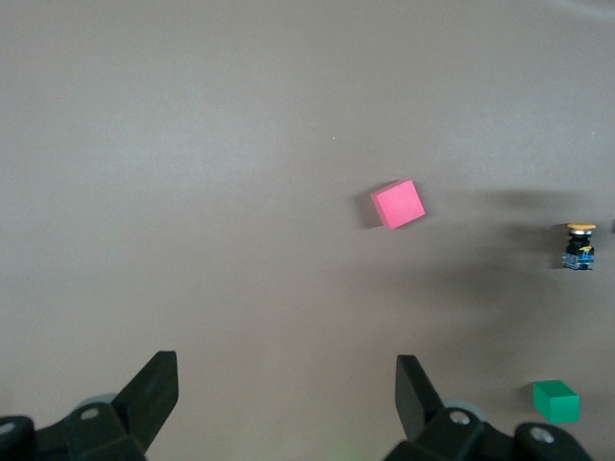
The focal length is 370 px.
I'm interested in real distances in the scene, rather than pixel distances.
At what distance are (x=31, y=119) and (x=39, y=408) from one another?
1.732 ft

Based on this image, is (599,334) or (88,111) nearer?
(88,111)

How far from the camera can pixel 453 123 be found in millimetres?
618

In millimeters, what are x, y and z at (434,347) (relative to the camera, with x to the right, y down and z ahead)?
(226, 204, 674)

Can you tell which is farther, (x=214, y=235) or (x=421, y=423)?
(x=214, y=235)

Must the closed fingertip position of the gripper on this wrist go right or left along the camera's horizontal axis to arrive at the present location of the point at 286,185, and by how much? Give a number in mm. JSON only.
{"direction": "left", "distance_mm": 30}

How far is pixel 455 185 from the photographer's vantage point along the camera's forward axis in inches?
24.90

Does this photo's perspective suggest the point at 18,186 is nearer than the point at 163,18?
No

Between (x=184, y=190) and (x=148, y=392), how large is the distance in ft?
1.82

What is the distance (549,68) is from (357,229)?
407 millimetres

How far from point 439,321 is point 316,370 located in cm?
24.0

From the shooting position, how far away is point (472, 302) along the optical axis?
66.1 centimetres

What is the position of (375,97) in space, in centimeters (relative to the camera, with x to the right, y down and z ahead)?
(10.7, -22.6, 61.3)

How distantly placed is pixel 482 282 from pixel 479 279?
0.01m

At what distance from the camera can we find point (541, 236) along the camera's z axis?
0.64 metres

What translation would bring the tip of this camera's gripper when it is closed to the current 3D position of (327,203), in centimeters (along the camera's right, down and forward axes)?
(3.9, -11.6, 47.4)

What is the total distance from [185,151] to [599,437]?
91.8cm

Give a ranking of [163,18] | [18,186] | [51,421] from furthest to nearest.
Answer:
[51,421] > [18,186] > [163,18]

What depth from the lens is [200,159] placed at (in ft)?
2.06

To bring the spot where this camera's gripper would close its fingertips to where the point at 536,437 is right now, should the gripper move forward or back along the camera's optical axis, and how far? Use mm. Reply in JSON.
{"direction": "back", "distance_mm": 70}

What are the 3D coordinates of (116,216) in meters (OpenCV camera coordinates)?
(-0.337, -0.031, 0.644)

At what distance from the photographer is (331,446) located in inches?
27.70

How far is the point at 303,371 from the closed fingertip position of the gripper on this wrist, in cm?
55.1

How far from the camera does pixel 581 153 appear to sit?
2.041 feet

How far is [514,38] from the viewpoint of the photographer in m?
0.60

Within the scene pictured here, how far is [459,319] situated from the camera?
0.67 meters

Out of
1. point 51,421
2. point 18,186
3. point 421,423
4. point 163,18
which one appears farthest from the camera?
point 51,421
